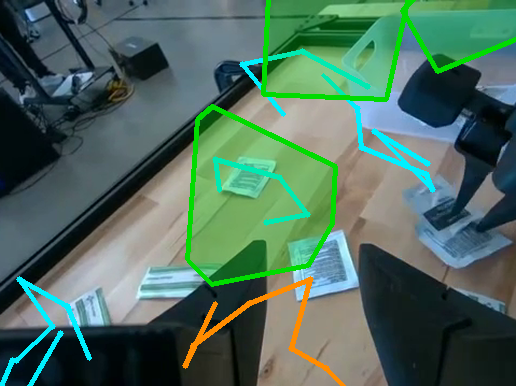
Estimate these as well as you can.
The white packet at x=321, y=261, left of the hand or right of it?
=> right
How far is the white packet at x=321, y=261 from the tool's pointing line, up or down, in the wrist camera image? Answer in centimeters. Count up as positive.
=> -9.9
